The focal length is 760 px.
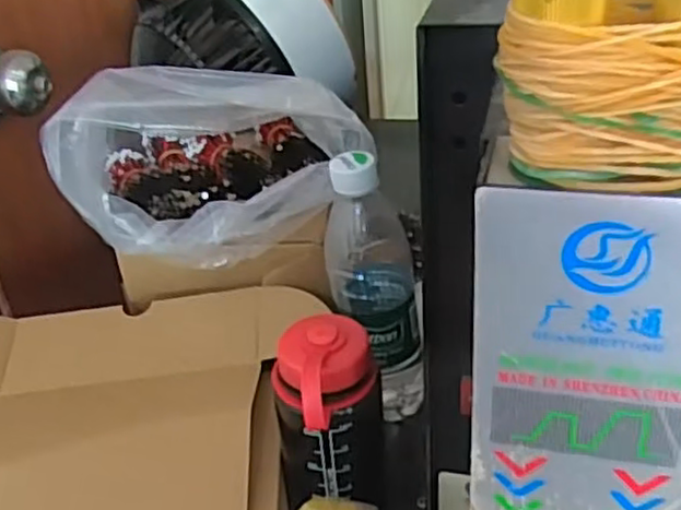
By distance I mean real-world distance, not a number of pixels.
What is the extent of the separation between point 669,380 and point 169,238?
1.367ft

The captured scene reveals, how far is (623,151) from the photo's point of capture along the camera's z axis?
18.4cm

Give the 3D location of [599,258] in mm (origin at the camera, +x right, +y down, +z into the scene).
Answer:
(66, 1, 194)

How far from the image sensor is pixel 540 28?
0.172 meters

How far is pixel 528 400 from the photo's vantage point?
0.225m

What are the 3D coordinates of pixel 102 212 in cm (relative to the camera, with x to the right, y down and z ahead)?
(-17.6, -3.2, 55.9)

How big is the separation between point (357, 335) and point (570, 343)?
255mm

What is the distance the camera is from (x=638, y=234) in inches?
7.40

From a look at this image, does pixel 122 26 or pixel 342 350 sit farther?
pixel 122 26

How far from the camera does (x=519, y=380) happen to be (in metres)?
0.222

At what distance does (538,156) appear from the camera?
19.2cm

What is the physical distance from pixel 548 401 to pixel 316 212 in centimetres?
37.2

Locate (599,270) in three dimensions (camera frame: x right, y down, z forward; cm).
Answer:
(6.7, 0.4, 19.5)

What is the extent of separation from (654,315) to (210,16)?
0.712 meters

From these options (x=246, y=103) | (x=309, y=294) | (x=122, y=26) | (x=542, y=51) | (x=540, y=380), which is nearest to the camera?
(x=542, y=51)

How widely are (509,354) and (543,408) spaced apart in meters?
0.022

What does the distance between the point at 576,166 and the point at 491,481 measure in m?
0.113

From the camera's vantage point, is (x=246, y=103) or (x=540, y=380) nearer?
(x=540, y=380)

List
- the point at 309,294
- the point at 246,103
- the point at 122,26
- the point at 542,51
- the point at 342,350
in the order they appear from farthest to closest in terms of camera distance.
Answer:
1. the point at 122,26
2. the point at 309,294
3. the point at 246,103
4. the point at 342,350
5. the point at 542,51

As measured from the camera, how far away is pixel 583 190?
188mm

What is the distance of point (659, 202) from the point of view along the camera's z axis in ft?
0.601

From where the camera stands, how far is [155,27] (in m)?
0.829
